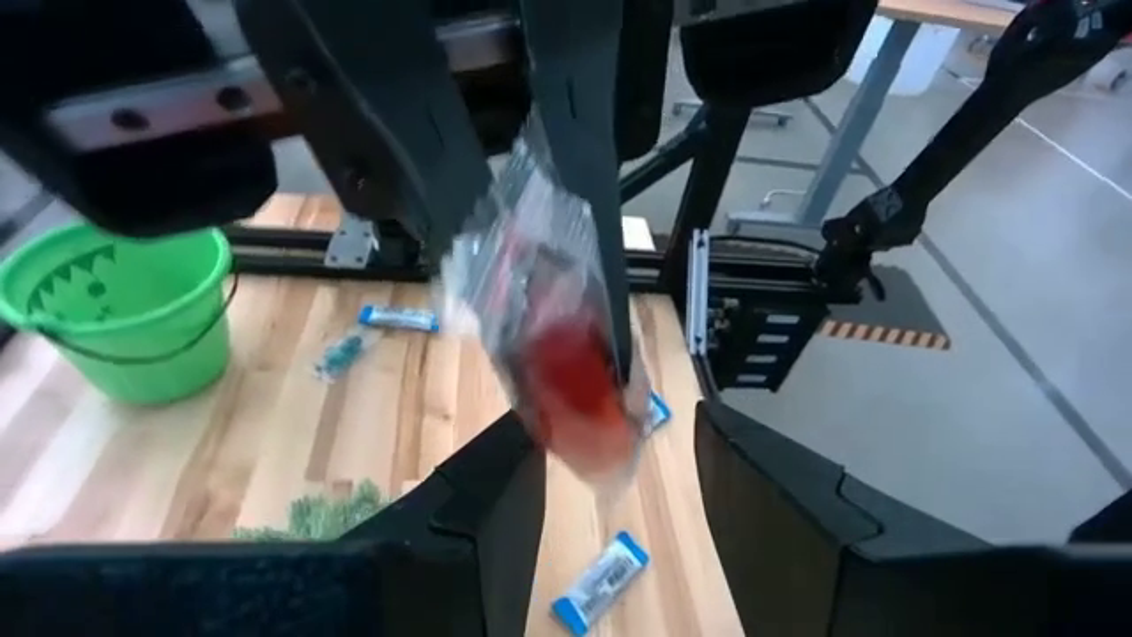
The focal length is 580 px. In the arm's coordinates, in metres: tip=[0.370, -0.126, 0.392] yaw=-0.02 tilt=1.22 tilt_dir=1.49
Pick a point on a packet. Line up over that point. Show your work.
Packet: pixel (565, 361)
Spot straight below the gripper: below the image
Error right in the image ≈ -0.016 m
Error up in the image ≈ -0.013 m, ignoring height (the point only appears above the landing spot because of the viewpoint)
Image right, in the arm's axes = (cos(yaw), sin(yaw)) = (cos(-0.02), sin(-0.02)) = (1.000, -0.020)
Image up, in the arm's axes = (-sin(yaw), cos(yaw)) = (0.020, 1.000)
Move = error right × image right + error up × image up = -0.016 × (1.000, -0.020) + (-0.013) × (0.020, 1.000) = (-0.016, -0.013) m
Target = tip + move = (0.370, -0.126) + (-0.016, -0.013) = (0.354, -0.139) m
Length of the move = √((-0.016)² + (-0.013)²) = 0.021 m
Lined up before the move (within 0.02 m)? 0.021 ≥ 0.02, so no
